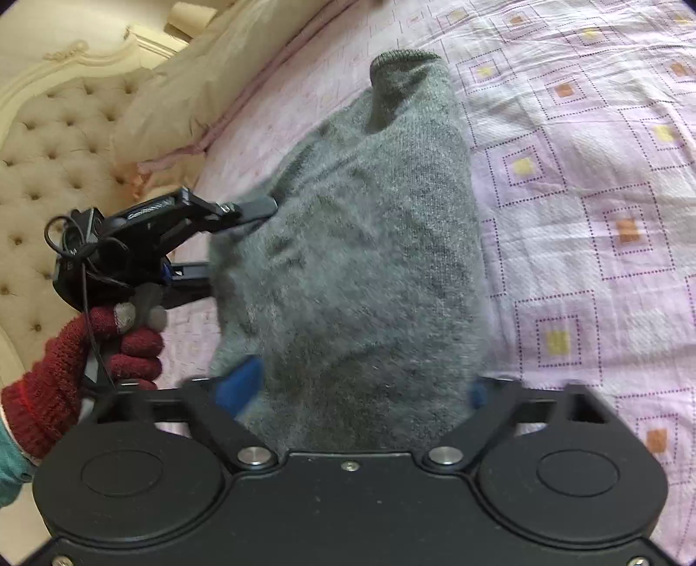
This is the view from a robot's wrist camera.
<question>From the camera, how far is the pink patterned bedspread at (587, 196) (cm)? Return JSON.</question>
<answer>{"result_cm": 12.0}</answer>
<question>Say the depth of the spot at (454, 175). [cm] Return JSON.</question>
<answer>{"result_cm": 14.4}</answer>
<question>So how far is the spot at (607, 413) from the pink patterned bedspread at (587, 196) (cm)? Return JSON.</question>
<answer>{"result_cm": 10.5}</answer>
<question>Estimate, in the real 3D scene, the distance from the spot at (496, 72) to the spot at (454, 175). [cm] Return JSON.</question>
<answer>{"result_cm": 10.3}</answer>
<question>Could you check if the spot at (120, 161) is closer to the camera than 40 cm? Return JSON.</question>
<answer>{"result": false}</answer>
<question>Who is nearer to the camera, the spot at (225, 502) or the spot at (496, 72)? Return JSON.</question>
<answer>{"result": "spot at (225, 502)"}</answer>
